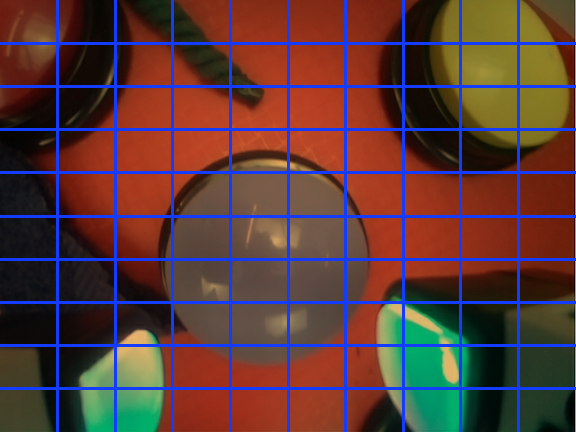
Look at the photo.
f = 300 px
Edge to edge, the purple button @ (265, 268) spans 72 millimetres.
